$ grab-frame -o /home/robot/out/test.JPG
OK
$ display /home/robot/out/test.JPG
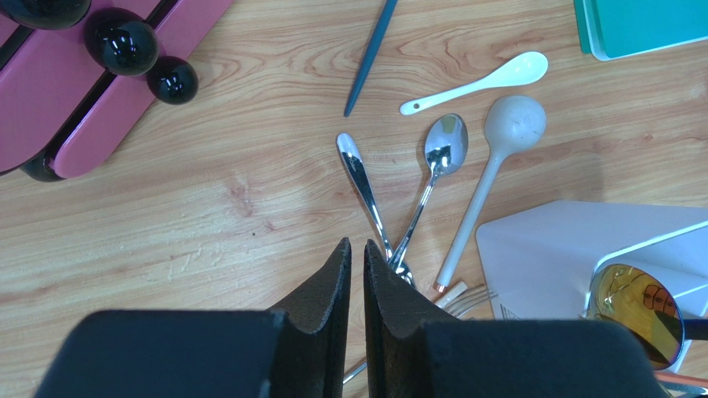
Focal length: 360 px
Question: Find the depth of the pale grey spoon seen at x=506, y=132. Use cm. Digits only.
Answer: 28.0

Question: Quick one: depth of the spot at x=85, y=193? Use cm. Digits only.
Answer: 26.1

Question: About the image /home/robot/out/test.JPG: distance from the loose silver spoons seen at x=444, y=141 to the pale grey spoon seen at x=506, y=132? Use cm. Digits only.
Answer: 4.8

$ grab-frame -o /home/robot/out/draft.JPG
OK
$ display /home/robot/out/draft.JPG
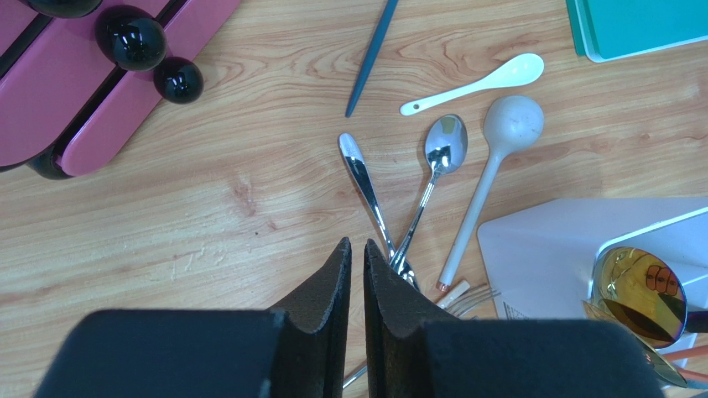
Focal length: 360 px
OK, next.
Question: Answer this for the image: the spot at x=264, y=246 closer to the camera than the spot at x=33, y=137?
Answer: No

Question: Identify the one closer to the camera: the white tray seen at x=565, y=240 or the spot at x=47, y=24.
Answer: spot at x=47, y=24

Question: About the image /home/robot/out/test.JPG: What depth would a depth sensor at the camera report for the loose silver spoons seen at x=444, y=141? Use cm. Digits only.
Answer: 29.3

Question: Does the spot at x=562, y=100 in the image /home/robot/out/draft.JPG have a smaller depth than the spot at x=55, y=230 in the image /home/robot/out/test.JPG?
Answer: No

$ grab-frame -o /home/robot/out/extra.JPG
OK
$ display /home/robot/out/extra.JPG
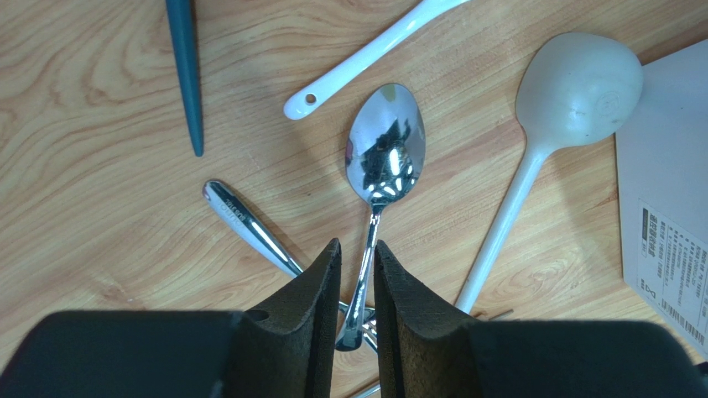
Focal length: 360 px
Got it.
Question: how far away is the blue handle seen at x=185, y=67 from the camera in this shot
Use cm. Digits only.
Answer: 14.0

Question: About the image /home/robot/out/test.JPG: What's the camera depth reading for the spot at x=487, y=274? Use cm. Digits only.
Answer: 30.6

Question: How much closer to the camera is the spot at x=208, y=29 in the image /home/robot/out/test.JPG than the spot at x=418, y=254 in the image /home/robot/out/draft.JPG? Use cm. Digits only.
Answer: 5.0

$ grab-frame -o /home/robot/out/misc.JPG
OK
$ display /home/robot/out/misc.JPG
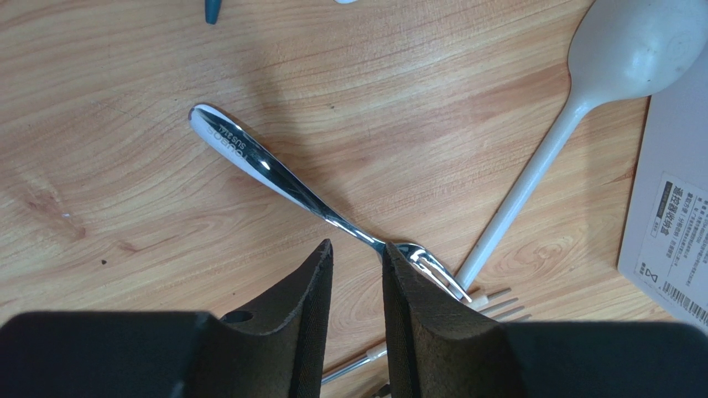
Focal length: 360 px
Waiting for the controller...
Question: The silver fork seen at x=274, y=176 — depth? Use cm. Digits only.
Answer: 15.1

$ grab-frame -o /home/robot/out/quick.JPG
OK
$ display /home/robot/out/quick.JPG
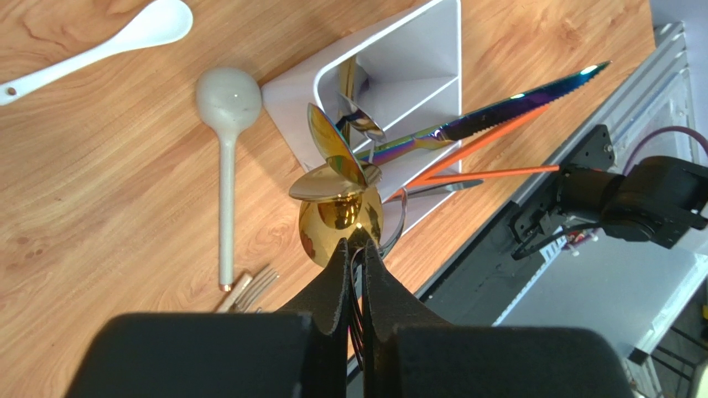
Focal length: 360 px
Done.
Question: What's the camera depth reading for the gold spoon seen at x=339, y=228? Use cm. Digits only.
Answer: 14.5

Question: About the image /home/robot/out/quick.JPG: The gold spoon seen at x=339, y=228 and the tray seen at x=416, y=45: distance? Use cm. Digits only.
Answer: 14.9

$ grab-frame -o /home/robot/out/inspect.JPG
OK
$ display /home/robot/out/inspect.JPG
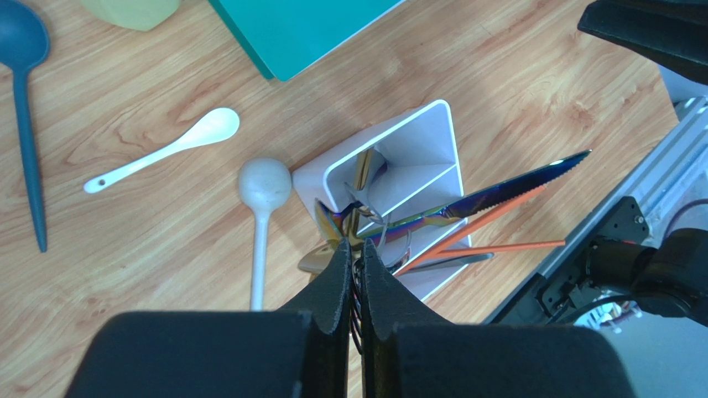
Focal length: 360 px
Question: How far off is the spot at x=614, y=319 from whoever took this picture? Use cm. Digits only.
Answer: 49.0

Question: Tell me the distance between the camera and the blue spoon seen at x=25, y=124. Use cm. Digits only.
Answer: 25.3

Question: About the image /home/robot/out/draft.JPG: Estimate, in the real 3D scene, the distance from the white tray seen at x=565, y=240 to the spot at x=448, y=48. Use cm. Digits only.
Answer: 18.7

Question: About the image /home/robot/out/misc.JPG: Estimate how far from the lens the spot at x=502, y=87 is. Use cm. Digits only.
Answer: 15.8

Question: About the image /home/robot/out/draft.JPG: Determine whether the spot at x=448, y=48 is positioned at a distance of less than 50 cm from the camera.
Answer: Yes

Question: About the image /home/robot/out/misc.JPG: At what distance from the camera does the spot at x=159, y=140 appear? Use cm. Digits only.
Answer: 14.3

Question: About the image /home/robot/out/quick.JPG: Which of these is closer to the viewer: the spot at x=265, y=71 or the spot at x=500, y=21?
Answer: spot at x=265, y=71

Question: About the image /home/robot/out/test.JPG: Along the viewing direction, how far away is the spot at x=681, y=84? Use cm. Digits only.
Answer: 33.2

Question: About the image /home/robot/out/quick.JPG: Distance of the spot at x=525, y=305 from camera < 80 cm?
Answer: Yes

